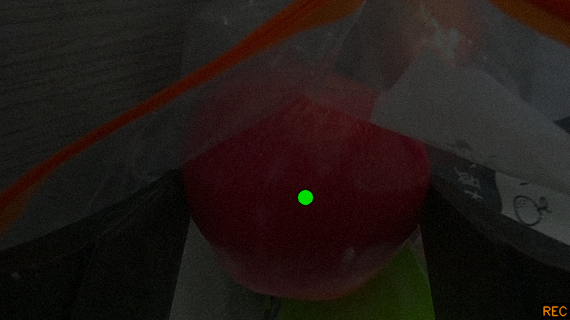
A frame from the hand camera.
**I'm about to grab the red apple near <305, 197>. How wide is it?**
I'd estimate 7.0 cm.

